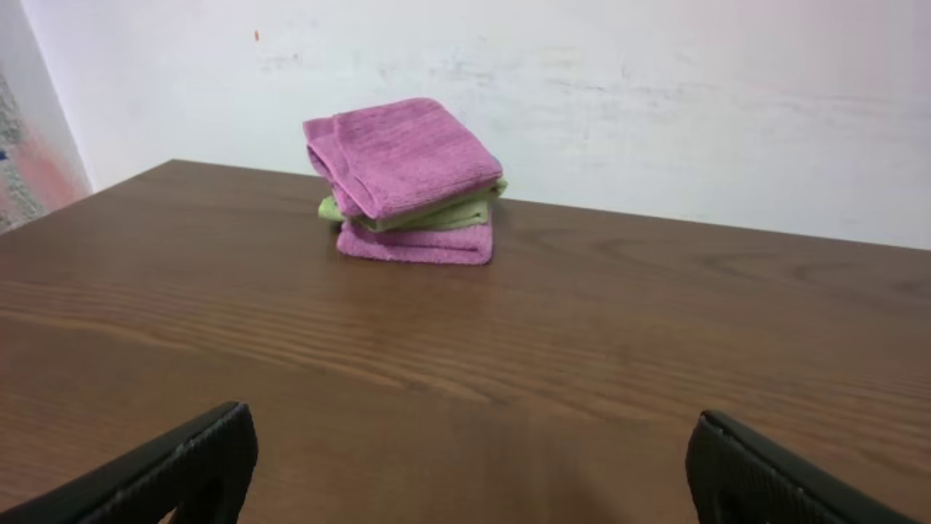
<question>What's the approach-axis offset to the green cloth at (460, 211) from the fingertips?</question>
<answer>about 39.1 cm</answer>
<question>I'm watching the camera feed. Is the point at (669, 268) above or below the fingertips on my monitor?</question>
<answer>above</answer>
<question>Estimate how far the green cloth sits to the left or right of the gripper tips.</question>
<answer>left 1.1 cm</answer>
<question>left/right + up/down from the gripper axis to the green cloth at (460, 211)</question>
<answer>left 1.1 cm and down 9.5 cm</answer>
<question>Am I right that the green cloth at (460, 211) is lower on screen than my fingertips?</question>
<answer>no</answer>
